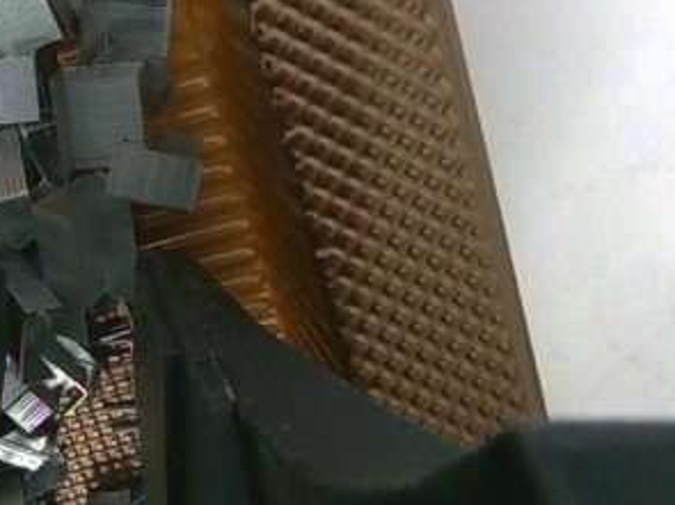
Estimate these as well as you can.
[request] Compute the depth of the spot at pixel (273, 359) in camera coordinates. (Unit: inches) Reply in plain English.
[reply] The distance between the lens and the spot at pixel (273, 359) is 4.0 inches.
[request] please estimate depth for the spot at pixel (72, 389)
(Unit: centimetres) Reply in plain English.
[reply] The z-distance from the camera to the spot at pixel (72, 389) is 15.2 centimetres.
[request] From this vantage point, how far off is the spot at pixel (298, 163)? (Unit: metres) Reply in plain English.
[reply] From the viewpoint of this photo, the spot at pixel (298, 163) is 0.112 metres away.
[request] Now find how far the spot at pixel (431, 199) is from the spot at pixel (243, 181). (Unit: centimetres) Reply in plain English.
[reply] Measured in 3D, the distance from the spot at pixel (243, 181) to the spot at pixel (431, 199) is 4.0 centimetres.
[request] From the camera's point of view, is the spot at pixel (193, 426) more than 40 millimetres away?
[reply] yes
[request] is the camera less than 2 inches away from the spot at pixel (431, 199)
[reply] no
